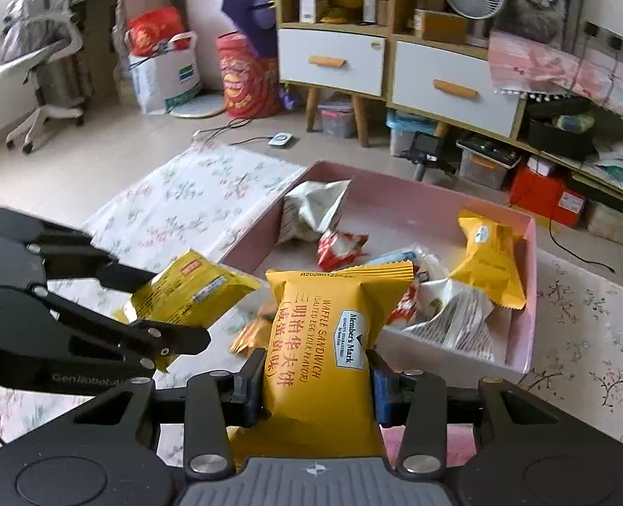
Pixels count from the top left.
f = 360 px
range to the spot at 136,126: 1.47 meters
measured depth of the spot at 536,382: 0.24 meters
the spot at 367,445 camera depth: 0.10 meters
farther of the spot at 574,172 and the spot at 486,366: The spot at 574,172
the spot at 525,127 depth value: 0.82 meters
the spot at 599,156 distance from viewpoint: 0.73 meters
